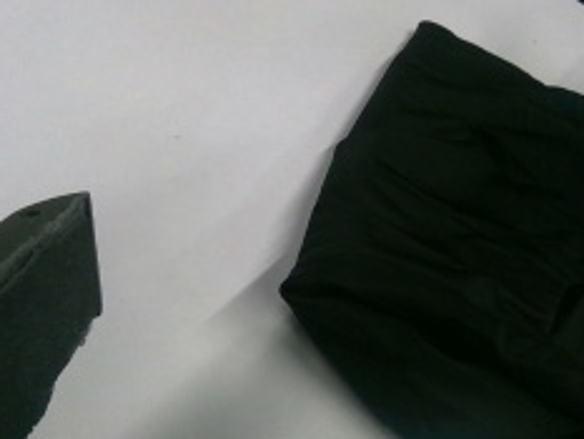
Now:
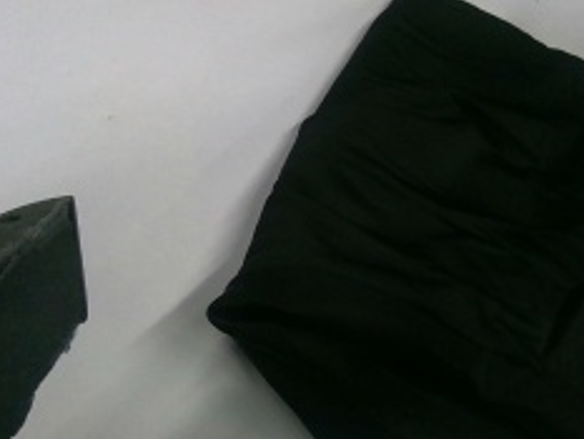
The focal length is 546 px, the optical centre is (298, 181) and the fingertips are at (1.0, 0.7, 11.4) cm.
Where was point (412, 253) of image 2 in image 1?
[437, 251]
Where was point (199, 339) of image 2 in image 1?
[271, 312]
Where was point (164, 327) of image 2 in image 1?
[237, 304]
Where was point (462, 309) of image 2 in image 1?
[480, 296]
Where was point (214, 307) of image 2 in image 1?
[285, 285]
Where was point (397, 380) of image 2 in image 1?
[429, 351]
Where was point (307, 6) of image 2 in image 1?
[335, 45]
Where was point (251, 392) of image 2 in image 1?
[312, 357]
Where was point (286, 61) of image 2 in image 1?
[319, 93]
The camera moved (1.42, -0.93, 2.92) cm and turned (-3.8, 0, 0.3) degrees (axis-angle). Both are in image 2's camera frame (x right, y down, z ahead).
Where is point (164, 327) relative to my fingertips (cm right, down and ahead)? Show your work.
Same point in image 1: (237, 304)
Lens distortion: small
Without the rotation = (237, 304) rotated by (3.8, 0, -0.3) degrees = (238, 267)
Disparity in x = 238 - 164 = 74 px
Pixels from centre = 238 - 298 = -60 px
Depth = (focal length × move right - pixels from centre × move ahead) / disparity = (546 × 1.42 - (-60) × 2.92) / 74 = (775.32 - (-175.2)) / 74 = 950.52 / 74 = 12.8 cm
Right of the camera = (x - centre x) × depth / focal length = (164 - 298) × 12.8 / 546 = -3.1 cm
Down from the camera = (y - centre y) × depth / focal length = (327 - 181) × 12.8 / 546 = 3.4 cm
From the fingertips = (right, down, depth) - fingertips = (-3.1, 3.4, 12.8) - (1.0, 0.7, 11.4) = (-4.1, 2.7, 1.4) cm
Is that point where the fingertips would close? no
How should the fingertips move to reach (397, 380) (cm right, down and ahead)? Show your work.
Same point in image 1: (429, 351)
Lens distortion: small
Without the rotation = (429, 351) rotated by (3.8, 0, -0.3) degrees = (427, 311)
Disparity in y = 311 - 380 = -69 px
Pixels from centre = 311 - 181 = 130 px
Depth = (focal length × move down - pixels from centre × move ahead) / disparity = (546 × (-0.93) - 130 × 2.92) / (-69) = (-507.78 - 379.6) / (-69) = -887.38 / (-69) = 12.9 cm
Right of the camera = (x - centre x) × depth / focal length = (397 - 298) × 12.9 / 546 = 2.3 cm
Down from the camera = (y - centre y) × depth / focal length = (380 - 181) × 12.9 / 546 = 4.7 cm
From the fingertips = (right, down, depth) - fingertips = (2.3, 4.7, 12.9) - (1.0, 0.7, 11.4) = (1.3, 4.0, 1.5) cm
Is that point where the fingertips would close? no
